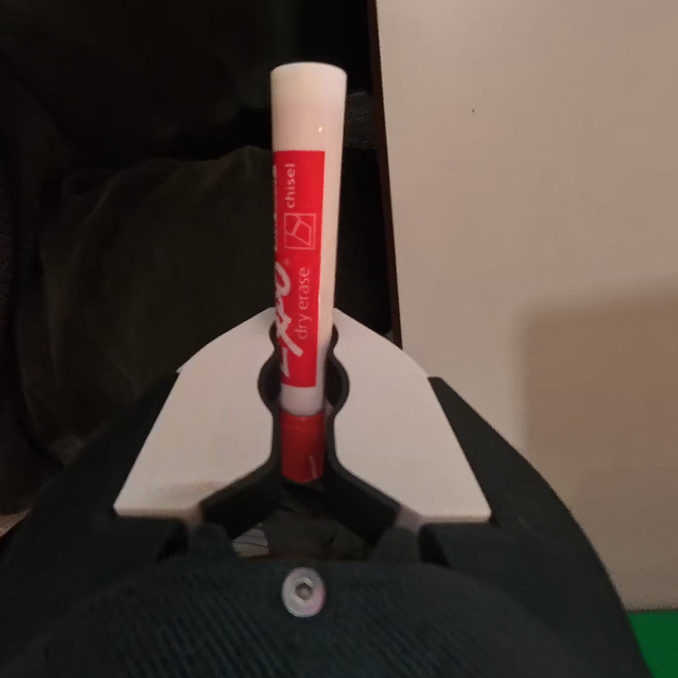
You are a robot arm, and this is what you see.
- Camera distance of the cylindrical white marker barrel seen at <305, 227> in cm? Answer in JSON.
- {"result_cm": 9.6}
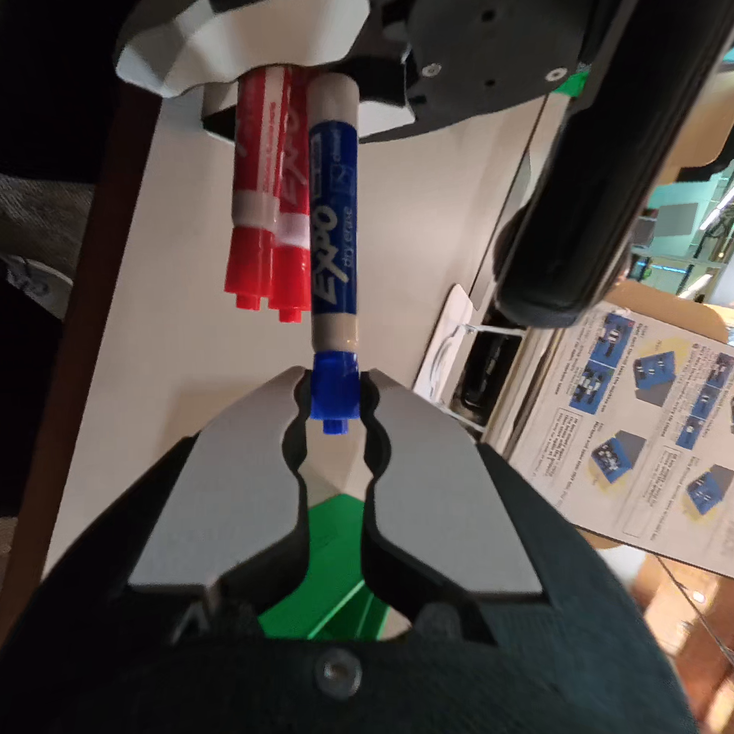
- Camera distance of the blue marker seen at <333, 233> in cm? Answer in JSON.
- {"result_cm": 13.6}
